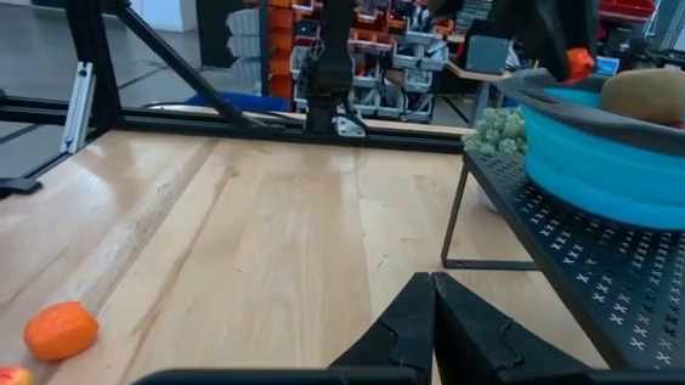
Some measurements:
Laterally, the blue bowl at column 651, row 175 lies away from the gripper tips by 14.8 cm to the right.
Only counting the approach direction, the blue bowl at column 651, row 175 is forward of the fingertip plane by 13.5 cm.
